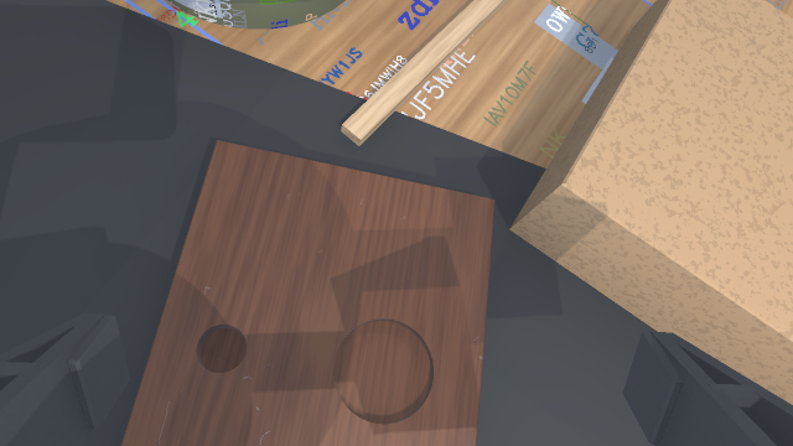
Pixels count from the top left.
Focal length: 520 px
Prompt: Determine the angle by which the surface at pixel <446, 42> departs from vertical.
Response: 89 degrees

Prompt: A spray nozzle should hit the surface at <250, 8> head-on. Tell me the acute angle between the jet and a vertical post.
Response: 89 degrees

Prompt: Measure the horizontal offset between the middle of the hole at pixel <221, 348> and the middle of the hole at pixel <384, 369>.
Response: 5 cm

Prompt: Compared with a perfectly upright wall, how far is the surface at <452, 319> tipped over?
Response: 90 degrees

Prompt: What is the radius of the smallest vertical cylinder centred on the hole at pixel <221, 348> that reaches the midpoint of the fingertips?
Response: 4 cm

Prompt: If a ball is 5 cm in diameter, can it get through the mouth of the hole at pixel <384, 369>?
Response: No

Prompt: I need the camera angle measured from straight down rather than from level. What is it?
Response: 23 degrees

